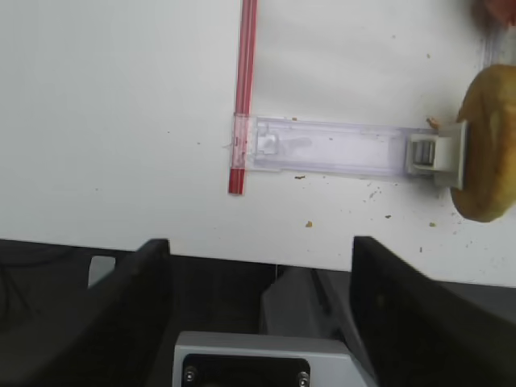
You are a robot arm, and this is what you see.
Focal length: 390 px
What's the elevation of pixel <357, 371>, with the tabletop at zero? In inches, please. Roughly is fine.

about 1 in

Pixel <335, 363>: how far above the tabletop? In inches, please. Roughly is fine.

about 1 in

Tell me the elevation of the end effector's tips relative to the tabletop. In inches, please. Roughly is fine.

about 6 in

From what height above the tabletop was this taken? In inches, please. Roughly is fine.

about 11 in

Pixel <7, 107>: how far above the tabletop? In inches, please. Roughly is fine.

about 0 in

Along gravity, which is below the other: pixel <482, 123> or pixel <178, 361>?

pixel <178, 361>

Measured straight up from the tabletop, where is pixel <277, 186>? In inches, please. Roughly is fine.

about 0 in

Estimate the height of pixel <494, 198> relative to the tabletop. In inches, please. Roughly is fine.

about 3 in

